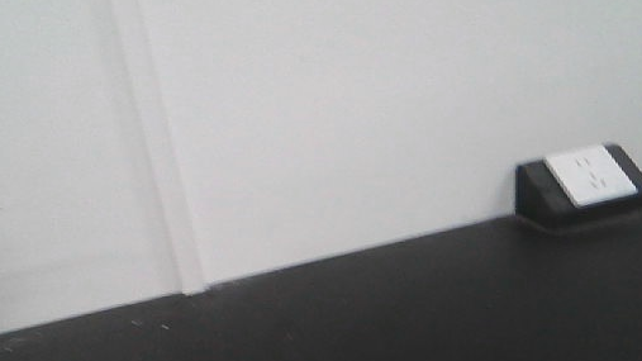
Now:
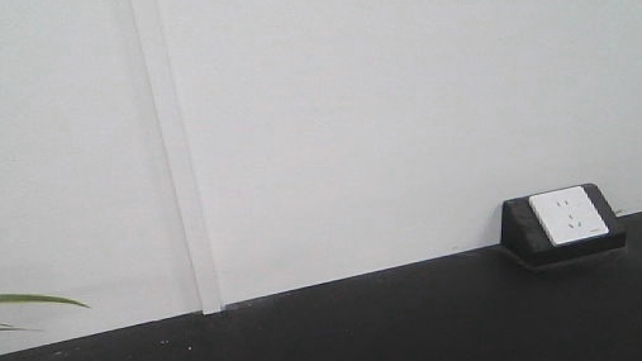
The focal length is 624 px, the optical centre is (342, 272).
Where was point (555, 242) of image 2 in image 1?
[577, 203]
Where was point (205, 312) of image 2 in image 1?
[186, 292]
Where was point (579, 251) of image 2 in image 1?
[604, 213]
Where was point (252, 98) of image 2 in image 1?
[229, 43]
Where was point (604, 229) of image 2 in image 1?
[631, 188]
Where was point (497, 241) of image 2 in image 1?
[511, 210]
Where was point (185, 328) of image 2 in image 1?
[162, 309]
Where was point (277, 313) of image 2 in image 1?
[266, 290]
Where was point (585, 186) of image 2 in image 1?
[607, 146]
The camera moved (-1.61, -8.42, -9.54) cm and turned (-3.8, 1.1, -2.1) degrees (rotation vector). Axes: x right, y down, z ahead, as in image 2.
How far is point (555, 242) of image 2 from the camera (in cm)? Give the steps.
In image 1: (577, 203)
Lens distortion: small
With the camera's turn undone = (577, 203) rotated by (3.8, -1.1, 2.1) degrees = (569, 170)
Parallax in y = 170 − 242 = -72 px
Pixels from centre = 170 − 272 = -102 px
Depth = (focal length × move down − pixels from centre × move ahead) ÷ parallax = (624 × (-8.42) − (-102) × (-9.54)) ÷ (-72) = (-5254.08 − 973.08) ÷ (-72) = -6227.16 ÷ (-72) = 86.5 cm
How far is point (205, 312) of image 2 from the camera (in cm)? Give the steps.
In image 1: (186, 292)
Lens distortion: small
With the camera's turn undone = (186, 292) rotated by (3.8, -1.1, 2.1) degrees = (173, 245)
Parallax in y = 245 − 312 = -67 px
Pixels from centre = 245 − 272 = -27 px
Depth = (focal length × move down − pixels from centre × move ahead) ÷ parallax = (624 × (-8.42) − (-27) × (-9.54)) ÷ (-67) = (-5254.08 − 257.58) ÷ (-67) = -5511.66 ÷ (-67) = 82.3 cm
